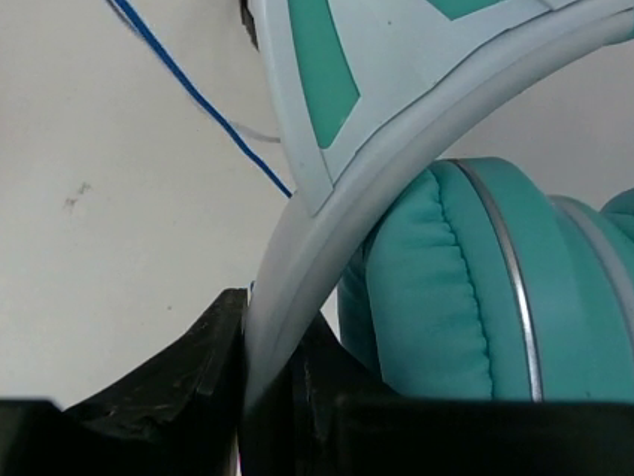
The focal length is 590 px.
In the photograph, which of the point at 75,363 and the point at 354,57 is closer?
the point at 354,57

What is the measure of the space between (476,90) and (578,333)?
0.040m

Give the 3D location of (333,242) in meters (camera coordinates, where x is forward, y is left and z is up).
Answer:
(0.096, -0.003, -0.001)

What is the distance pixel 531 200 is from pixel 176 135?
0.365 meters

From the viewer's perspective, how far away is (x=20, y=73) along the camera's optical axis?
461 millimetres

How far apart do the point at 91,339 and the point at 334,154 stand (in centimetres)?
37.3

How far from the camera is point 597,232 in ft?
0.351

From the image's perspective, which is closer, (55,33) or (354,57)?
(354,57)

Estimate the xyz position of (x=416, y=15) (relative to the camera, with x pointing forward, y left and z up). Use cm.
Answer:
(8.8, -1.5, 3.3)

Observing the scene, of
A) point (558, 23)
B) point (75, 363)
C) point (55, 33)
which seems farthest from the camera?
point (55, 33)

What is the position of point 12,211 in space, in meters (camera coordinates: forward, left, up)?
(0.443, 0.236, 0.021)

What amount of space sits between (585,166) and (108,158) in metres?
0.335

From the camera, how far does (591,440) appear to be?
1.29 inches

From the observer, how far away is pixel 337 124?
0.300 feet

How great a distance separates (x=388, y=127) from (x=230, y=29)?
15.00 inches

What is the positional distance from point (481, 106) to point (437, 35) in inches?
0.50

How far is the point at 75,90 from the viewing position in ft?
1.479

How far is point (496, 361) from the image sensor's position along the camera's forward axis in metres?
0.087

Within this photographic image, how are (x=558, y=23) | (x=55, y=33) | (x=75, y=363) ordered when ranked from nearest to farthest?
(x=558, y=23) < (x=75, y=363) < (x=55, y=33)

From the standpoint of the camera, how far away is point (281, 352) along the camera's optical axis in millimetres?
102

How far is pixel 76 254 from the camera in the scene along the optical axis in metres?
0.428

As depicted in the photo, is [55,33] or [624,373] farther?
[55,33]

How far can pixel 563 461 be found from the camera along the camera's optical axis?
3.2 cm
